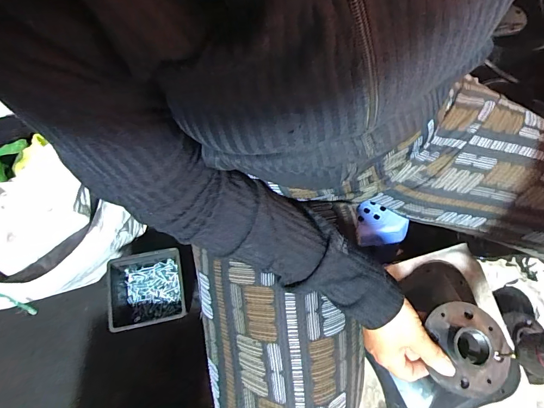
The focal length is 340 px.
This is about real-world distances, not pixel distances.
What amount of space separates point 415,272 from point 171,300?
45.2 cm

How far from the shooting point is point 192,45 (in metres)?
0.162

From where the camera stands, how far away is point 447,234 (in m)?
0.746

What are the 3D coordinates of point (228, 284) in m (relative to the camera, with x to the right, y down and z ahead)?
(-0.048, 0.091, 0.385)

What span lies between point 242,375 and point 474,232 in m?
0.370

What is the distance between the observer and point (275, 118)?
21.1cm

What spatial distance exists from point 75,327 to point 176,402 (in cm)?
25.8

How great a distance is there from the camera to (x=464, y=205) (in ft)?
1.486

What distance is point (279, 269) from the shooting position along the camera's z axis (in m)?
0.341

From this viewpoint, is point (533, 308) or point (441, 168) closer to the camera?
point (441, 168)

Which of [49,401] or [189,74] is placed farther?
[49,401]

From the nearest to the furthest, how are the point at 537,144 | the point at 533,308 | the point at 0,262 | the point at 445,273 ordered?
the point at 537,144 → the point at 445,273 → the point at 0,262 → the point at 533,308

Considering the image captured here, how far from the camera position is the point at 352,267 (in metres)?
0.344

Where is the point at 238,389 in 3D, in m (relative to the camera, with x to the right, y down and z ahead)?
(-0.036, 0.200, 0.369)

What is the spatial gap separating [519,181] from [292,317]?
1.082 ft

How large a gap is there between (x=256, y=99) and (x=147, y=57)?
0.059 m

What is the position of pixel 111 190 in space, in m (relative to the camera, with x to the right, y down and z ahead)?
(-0.127, -0.011, 0.277)

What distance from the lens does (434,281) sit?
48.1 cm

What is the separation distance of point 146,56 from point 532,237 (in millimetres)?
513

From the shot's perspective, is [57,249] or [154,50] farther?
[57,249]

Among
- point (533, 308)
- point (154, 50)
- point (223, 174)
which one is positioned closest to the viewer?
point (154, 50)

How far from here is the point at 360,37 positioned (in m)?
0.167

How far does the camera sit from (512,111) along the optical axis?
0.426 m
